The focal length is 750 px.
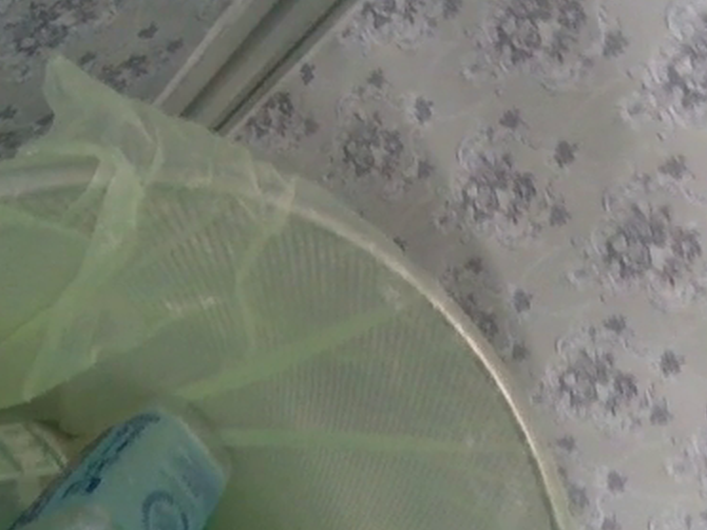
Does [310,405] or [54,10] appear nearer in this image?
[310,405]

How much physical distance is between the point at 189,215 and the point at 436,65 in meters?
0.21

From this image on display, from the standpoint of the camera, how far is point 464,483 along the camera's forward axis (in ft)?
0.93

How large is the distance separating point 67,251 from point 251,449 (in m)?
0.17

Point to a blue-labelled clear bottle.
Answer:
(126, 496)

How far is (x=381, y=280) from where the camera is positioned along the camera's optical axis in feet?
0.84

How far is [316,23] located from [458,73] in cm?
9.2

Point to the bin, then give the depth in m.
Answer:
(531, 445), 0.265 m

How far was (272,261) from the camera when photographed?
0.826ft

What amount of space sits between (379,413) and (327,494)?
0.05 m

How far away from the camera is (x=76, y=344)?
280 millimetres

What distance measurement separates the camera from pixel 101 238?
21.3 cm

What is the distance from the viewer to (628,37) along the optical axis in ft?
1.05

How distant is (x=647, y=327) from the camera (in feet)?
1.17

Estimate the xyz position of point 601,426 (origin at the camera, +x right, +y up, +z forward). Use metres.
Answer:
(0.136, -0.089, 0.393)

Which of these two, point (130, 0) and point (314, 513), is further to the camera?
point (130, 0)

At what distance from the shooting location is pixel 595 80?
1.100ft

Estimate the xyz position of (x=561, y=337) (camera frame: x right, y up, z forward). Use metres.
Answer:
(0.112, -0.039, 0.392)

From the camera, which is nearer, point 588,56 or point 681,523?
point 588,56
